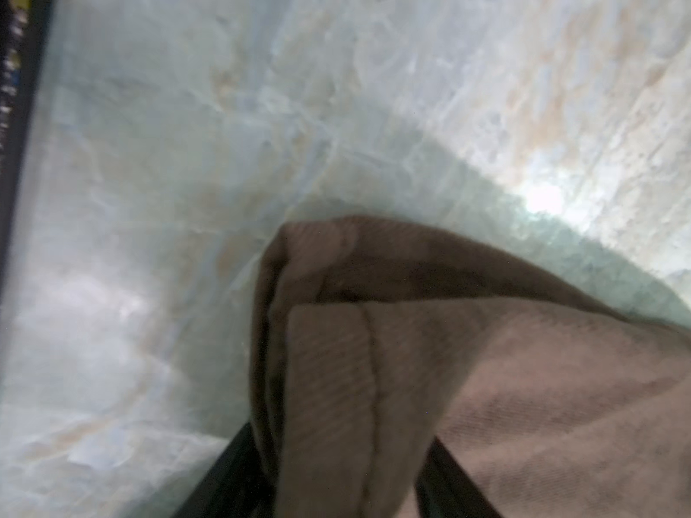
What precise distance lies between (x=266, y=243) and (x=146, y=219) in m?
0.03

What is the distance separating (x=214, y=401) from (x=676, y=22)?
0.514 feet

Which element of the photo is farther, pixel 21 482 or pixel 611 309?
pixel 611 309

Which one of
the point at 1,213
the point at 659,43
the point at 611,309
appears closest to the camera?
the point at 1,213

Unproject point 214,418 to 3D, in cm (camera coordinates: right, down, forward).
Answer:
(-4.1, 4.6, 8.8)

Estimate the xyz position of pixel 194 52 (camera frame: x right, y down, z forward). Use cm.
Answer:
(-3.0, -3.8, 5.6)

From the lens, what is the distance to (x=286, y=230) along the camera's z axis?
0.226 feet

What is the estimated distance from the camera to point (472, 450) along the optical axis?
10.4 centimetres

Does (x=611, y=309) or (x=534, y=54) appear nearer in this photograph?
(x=534, y=54)

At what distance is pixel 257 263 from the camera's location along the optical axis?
7.4cm

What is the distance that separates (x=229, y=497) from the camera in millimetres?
62

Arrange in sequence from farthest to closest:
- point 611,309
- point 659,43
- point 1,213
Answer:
point 611,309
point 659,43
point 1,213

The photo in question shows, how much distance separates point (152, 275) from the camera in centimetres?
6.9

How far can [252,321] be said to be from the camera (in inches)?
2.97

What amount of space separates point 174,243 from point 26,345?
0.04 m

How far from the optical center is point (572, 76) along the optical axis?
3.02 inches

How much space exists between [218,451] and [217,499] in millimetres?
37

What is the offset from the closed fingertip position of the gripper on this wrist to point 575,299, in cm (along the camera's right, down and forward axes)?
(8.3, -4.0, 0.9)

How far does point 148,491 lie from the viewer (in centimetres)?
9.2

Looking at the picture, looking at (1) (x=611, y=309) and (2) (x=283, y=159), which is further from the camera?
(1) (x=611, y=309)

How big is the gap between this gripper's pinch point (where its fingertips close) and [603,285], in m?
0.11

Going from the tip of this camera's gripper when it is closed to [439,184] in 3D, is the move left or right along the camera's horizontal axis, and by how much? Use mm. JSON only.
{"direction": "right", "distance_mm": 29}

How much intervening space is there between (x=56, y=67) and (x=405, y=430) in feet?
0.31

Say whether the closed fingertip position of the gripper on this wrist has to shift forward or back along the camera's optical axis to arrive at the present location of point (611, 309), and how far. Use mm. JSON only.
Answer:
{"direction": "forward", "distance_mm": 19}

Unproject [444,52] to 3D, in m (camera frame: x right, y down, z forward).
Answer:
(0.022, -0.043, 0.067)

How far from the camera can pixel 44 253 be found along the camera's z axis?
2.42 inches

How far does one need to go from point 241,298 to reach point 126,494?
0.252ft
